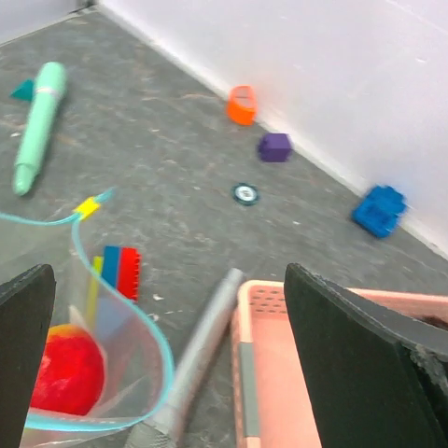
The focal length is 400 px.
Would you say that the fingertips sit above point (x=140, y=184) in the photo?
No
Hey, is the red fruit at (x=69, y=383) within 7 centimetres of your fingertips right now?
No
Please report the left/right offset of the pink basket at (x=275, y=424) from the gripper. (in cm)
Right 10.8 centimetres
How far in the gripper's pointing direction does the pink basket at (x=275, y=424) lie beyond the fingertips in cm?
About 2.2 centimetres
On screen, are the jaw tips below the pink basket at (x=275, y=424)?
No
